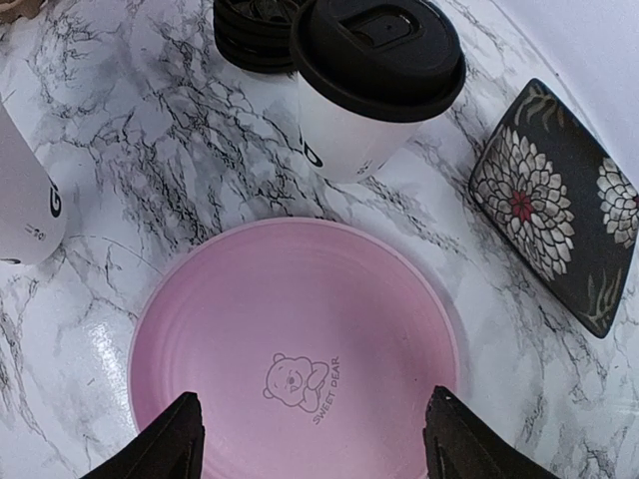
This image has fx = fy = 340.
gripper to the black lid @ x=384, y=59: go left or go right?
right
How far away is the pink plate @ x=312, y=341 from the hand's fingertips in cm?
~11.5 centimeters
How far forward along the gripper's pointing direction does the black lid @ x=384, y=59 sit relative to the gripper's fingertips in cm?
~8.1 centimeters
Gripper needs to face the white cup @ x=32, y=212. What's the shift across and up/down in cm?
left 15.5 centimeters, up 3.6 centimeters
How far must the jaws travel forward to reach the level of the white cup @ x=32, y=212 in cm?
~7.7 centimeters
Is the black flowered dish @ x=546, y=184 to your left, gripper-wise? Yes or no?
no
